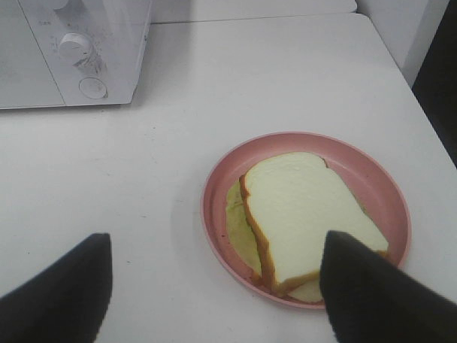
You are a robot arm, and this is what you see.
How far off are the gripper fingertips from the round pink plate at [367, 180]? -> 345 mm
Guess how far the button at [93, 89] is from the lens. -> 506 mm
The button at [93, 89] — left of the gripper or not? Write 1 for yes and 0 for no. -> 1
